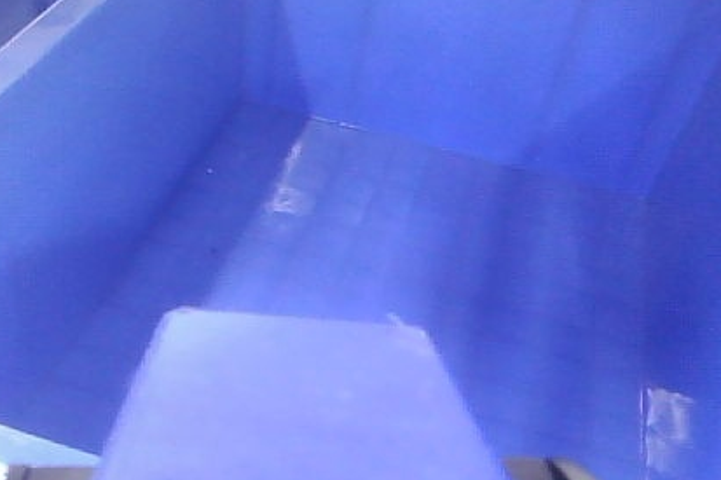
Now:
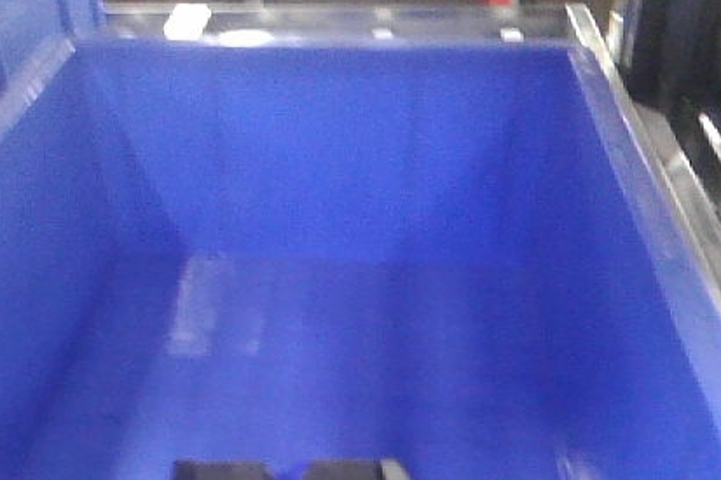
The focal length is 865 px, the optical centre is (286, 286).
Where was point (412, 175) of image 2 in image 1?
[559, 79]
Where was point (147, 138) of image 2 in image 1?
out of view
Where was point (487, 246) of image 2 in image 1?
[616, 171]
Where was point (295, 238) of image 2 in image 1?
[421, 121]
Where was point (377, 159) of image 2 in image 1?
[527, 55]
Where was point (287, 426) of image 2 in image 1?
[376, 298]
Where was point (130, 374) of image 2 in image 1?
[233, 215]
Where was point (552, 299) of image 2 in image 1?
[674, 235]
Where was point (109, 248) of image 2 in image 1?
[234, 91]
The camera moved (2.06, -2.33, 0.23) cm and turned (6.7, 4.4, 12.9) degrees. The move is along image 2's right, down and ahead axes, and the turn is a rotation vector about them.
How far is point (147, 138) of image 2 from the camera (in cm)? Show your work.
Match in image 1: out of view, so can't triangulate
Depth by eye ~ 60.0 cm
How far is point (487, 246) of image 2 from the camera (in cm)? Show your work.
Match in image 1: (616, 171)
Lens distortion: small
Without the rotation = (616, 171) rotated by (-6.7, -4.4, -12.9) degrees = (517, 213)
Shift in y = 213 - 246 = -33 px
Pixels from centre = 213 - 286 = -73 px
Depth = (focal length * move down - pixels from centre * move ahead) / shift = (865 * (-2.33) - (-73) * 0.23) / (-33) = (-2015.45 - (-16.79)) / (-33) = -1998.66 / (-33) = 60.6 cm
